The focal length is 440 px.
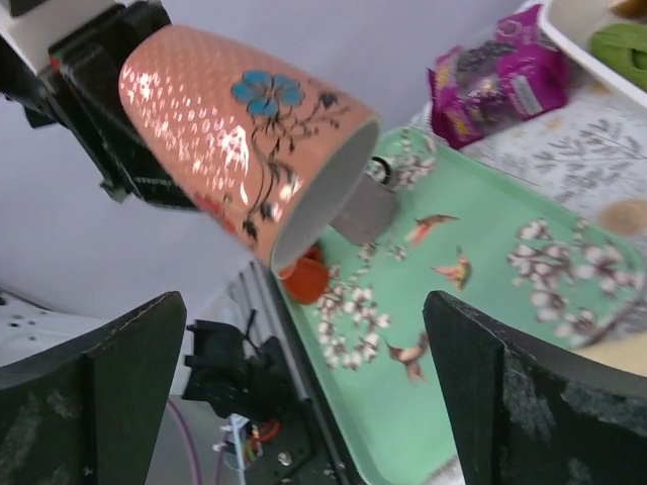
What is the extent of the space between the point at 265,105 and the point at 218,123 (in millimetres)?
20

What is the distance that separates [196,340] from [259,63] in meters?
0.368

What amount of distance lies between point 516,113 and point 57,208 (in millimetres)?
683

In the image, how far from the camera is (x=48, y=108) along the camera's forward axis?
0.871 feet

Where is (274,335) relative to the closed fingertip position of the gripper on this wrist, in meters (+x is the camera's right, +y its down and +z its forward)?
(-0.066, 0.117, 0.486)

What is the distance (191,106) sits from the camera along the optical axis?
0.567 feet

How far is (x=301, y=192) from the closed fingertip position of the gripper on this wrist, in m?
0.038

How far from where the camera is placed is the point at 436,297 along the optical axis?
14.2 centimetres

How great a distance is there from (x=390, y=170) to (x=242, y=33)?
0.967ft

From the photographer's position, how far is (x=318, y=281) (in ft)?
1.996

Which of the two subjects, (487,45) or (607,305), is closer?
(607,305)

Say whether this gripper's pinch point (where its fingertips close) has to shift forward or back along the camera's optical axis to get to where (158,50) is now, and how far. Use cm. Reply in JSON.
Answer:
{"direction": "forward", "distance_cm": 4.0}

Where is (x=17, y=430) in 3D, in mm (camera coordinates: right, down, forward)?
(-46, 28, 63)

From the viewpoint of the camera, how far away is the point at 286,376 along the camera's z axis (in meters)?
0.565

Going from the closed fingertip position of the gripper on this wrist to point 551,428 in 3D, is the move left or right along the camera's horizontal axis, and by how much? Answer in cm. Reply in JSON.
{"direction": "right", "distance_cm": 4.5}

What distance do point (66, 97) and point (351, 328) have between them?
40.1 centimetres

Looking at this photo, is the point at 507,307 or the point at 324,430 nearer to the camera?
the point at 507,307

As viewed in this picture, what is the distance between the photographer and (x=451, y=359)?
0.125 metres

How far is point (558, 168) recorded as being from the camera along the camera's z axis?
1.531 ft

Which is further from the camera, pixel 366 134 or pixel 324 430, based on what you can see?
pixel 324 430

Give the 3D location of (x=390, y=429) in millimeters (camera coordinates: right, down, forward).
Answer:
(65, 183, 426)

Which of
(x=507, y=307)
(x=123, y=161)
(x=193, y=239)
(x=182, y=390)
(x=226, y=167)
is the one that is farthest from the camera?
(x=193, y=239)

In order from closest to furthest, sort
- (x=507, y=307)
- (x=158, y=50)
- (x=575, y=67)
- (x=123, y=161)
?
(x=158, y=50) < (x=123, y=161) < (x=507, y=307) < (x=575, y=67)

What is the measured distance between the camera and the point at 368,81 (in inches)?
28.11

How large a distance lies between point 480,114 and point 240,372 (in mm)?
412

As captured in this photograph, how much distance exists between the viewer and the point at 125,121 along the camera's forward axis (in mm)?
223

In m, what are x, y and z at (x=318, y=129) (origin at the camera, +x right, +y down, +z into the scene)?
(-0.002, -0.040, 0.155)
